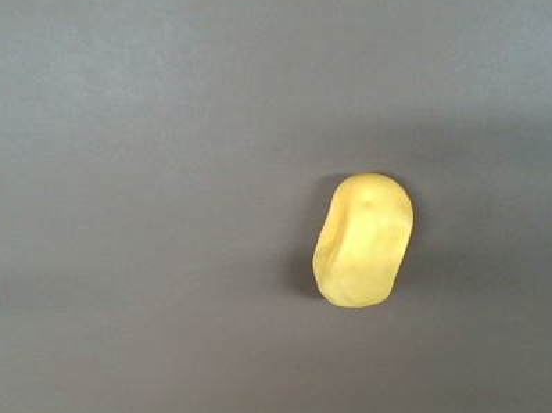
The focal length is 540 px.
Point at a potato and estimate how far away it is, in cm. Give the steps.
Position in the image: (368, 226)
Edges: (341, 305), (384, 176)
Span in pixels = sqrt((384 - 341)^2 + (305 - 176)^2) = 136 px
Physical span: about 8.6 cm
Depth = focal length * physical span / span in pixels = 540 * 8.6 / 136 = 34.1 cm
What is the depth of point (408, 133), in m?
0.366
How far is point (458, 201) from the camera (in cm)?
37.8
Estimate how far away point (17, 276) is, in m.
0.402
